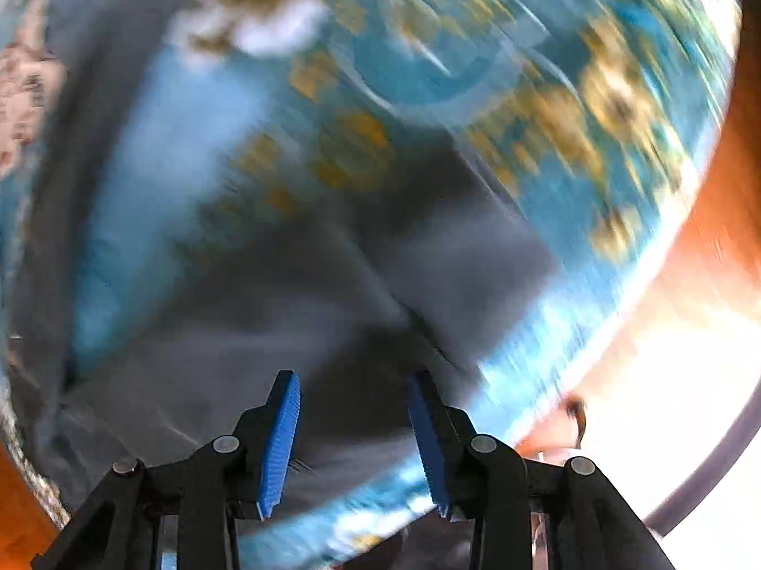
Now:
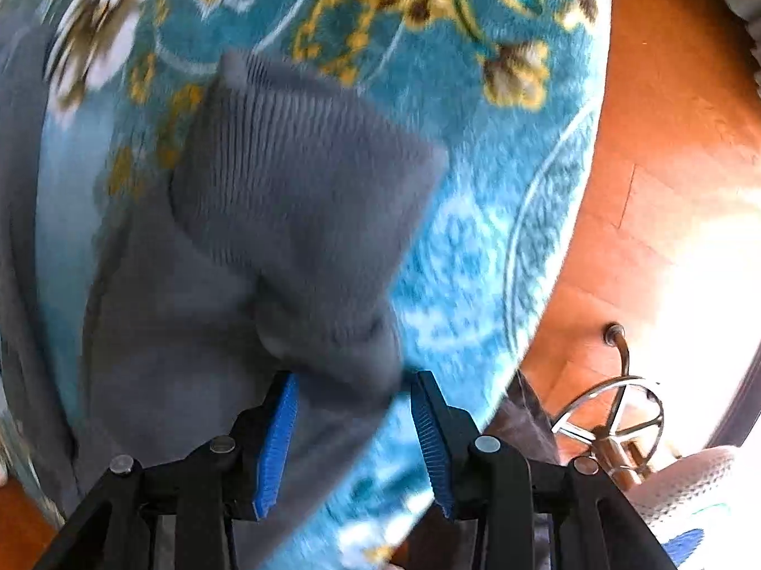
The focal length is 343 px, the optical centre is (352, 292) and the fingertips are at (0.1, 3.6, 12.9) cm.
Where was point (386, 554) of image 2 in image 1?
[370, 542]
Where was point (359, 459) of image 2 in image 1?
[396, 461]
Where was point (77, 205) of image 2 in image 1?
[185, 159]
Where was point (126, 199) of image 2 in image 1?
[259, 183]
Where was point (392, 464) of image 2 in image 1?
[418, 469]
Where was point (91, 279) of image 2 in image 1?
[181, 237]
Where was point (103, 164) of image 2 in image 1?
[237, 135]
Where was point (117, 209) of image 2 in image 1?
[243, 187]
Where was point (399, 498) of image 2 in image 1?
[406, 496]
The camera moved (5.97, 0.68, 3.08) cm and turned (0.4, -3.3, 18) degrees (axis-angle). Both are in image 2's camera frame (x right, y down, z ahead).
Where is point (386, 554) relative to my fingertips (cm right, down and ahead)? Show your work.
In image 1: (370, 542)
Lens distortion: too large to triangulate
Depth ≈ 16.4 cm
Right of the camera ≈ 2.1 cm
Down from the camera ≈ 16.0 cm
Offset = (right, down, depth) - fingertips = (2.1, 16.0, 16.4) - (0.1, 3.6, 12.9) = (2.0, 12.4, 3.5) cm
Between the fingers? no
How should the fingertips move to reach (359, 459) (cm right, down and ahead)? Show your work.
In image 1: (396, 461)
Lens distortion: too large to triangulate
Depth ≈ 13.6 cm
Right of the camera ≈ 0.3 cm
Down from the camera ≈ 7.2 cm
Offset = (right, down, depth) - fingertips = (0.3, 7.2, 13.6) - (0.1, 3.6, 12.9) = (0.2, 3.6, 0.7) cm
Between the fingers? no
